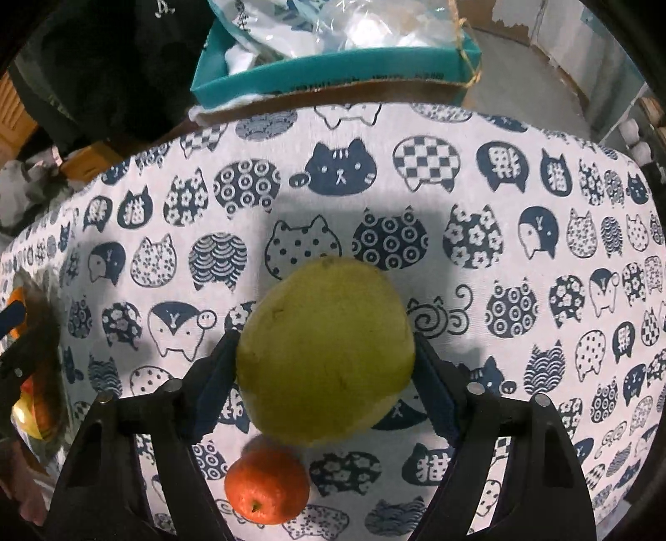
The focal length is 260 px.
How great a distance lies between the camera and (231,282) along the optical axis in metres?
0.139

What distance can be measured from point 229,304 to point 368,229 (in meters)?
0.087

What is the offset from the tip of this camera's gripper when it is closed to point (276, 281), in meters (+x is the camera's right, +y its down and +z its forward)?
(-0.026, -0.030, 0.008)

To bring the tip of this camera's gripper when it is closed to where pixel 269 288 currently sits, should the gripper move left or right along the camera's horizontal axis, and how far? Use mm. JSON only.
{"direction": "left", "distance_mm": 30}

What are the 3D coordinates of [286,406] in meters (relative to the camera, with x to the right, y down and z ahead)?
(-0.012, 0.047, 0.079)

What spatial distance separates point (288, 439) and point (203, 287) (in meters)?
0.098

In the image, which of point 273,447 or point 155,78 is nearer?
point 273,447

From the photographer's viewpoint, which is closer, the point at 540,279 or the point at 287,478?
the point at 287,478

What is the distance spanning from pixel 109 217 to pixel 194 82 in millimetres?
185

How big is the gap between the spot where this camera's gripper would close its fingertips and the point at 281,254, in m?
0.051

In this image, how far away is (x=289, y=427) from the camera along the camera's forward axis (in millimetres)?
79

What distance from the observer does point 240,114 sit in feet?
0.837

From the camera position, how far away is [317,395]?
7.7cm

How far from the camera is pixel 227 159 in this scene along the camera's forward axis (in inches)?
5.51

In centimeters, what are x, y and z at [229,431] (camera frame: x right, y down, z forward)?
(-5.4, 9.5, 12.2)

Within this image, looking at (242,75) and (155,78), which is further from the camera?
(155,78)

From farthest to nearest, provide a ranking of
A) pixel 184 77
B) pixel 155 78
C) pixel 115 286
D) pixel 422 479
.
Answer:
pixel 184 77 → pixel 155 78 → pixel 115 286 → pixel 422 479

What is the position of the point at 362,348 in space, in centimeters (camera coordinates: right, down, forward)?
(1.3, 2.5, 8.0)

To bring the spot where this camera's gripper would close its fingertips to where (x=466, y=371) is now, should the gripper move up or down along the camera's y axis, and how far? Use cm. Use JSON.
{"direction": "down", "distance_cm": 1.9}

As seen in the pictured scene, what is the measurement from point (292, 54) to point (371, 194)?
0.796ft

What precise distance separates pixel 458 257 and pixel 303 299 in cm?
9.2

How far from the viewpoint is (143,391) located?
125 mm

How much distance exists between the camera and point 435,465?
10.4 cm

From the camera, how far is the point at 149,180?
0.492 feet

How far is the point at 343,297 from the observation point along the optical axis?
0.279ft

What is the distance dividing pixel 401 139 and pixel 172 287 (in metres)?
0.163

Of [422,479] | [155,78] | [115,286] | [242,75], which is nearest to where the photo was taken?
[422,479]
